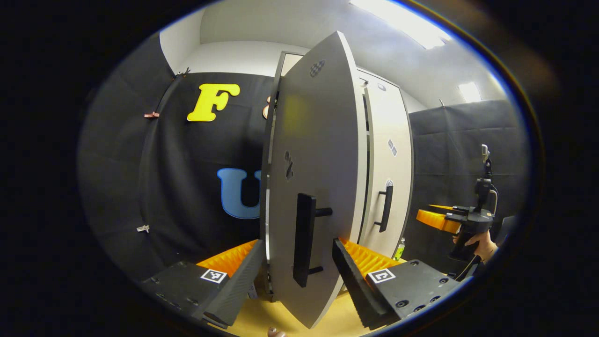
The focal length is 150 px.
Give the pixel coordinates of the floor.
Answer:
[262,318]

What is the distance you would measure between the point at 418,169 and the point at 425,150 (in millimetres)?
205

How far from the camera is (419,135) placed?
1045 millimetres

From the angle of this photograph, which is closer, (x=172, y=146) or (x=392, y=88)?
(x=392, y=88)

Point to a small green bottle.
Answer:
(398, 249)

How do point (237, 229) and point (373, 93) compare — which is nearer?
point (373, 93)

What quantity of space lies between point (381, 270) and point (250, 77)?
1.218m

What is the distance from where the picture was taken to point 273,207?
0.367m

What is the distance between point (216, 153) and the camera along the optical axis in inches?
30.30

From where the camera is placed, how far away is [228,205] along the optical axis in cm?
79.9

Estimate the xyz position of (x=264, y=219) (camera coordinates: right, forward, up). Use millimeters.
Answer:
(-93, 383, -149)

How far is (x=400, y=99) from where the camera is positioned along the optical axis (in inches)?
18.88

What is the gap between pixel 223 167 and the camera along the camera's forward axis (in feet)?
2.588

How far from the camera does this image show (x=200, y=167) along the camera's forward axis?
72.6 cm

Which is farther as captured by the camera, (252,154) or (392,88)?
(252,154)

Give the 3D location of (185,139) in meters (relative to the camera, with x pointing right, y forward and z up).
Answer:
(-0.660, 0.669, 0.211)

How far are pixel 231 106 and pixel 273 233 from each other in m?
0.861

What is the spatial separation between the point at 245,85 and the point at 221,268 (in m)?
1.118

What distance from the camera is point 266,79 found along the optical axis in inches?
35.23
